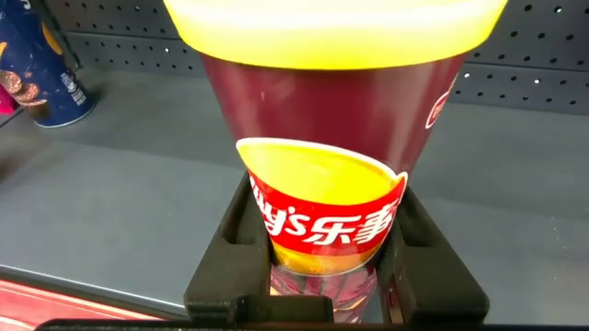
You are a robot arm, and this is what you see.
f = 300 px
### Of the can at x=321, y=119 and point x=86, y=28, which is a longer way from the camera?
point x=86, y=28

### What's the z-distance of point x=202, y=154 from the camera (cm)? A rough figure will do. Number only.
31

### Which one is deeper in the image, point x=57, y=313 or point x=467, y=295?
point x=57, y=313

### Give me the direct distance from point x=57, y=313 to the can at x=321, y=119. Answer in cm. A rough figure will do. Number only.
26

